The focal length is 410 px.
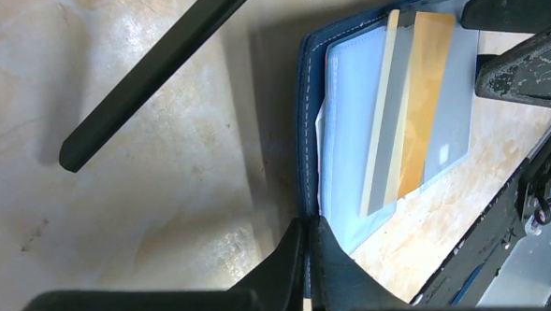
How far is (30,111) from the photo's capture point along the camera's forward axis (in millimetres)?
93

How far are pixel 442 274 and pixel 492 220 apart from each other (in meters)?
0.092

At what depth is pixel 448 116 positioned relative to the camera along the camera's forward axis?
0.202 metres

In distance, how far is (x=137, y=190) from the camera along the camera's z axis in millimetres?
115

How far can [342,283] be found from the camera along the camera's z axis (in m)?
0.084

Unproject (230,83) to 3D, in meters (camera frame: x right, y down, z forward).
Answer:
(-0.013, -0.022, 0.126)

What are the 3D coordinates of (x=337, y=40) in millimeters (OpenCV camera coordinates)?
(20, -37, 129)

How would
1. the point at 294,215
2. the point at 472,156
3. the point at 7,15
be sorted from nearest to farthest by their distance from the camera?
the point at 7,15 → the point at 294,215 → the point at 472,156

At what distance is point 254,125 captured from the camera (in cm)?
13.7

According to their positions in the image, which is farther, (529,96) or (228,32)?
(529,96)

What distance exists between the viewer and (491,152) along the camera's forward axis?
0.309 m

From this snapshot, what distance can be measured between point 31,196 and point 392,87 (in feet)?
0.402

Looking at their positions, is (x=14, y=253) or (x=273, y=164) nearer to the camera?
(x=14, y=253)

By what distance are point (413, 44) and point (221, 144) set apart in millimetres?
88

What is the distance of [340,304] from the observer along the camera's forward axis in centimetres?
7.1

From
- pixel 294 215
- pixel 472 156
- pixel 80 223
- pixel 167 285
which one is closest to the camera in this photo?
pixel 80 223

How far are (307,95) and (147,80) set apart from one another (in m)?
0.054

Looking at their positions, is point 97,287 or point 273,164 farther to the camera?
point 273,164

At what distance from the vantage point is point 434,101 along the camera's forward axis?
18.5 centimetres

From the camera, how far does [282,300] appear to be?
75 mm

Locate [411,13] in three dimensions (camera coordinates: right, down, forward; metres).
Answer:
(0.052, -0.055, 0.154)

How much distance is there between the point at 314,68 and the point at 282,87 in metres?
0.016
